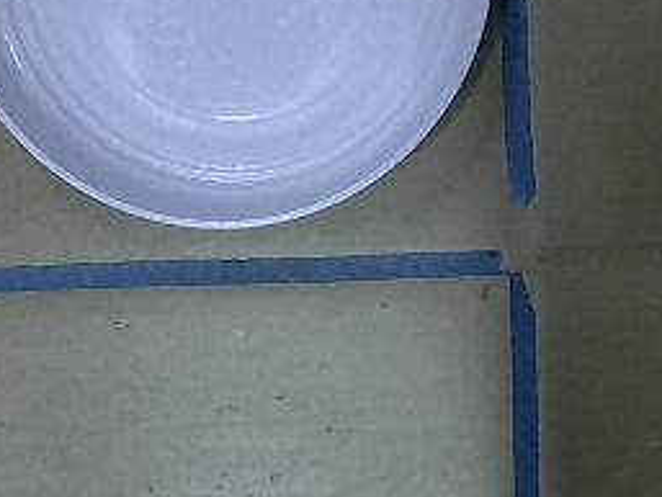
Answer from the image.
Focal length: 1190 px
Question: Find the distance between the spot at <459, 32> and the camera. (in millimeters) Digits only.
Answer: 441

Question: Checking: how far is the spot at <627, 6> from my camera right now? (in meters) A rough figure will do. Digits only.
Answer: 0.44

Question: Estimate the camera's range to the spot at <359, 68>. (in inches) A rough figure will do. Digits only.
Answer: 18

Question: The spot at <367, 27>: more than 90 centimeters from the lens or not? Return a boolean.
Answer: false

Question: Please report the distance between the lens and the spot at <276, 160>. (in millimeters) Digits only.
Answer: 465

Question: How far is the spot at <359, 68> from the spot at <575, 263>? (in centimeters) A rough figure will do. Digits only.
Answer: 11

